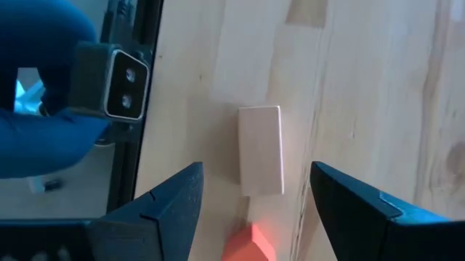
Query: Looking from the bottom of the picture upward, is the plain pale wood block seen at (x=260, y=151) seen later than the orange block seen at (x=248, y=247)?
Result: yes
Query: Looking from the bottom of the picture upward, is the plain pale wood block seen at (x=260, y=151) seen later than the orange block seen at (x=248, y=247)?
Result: yes
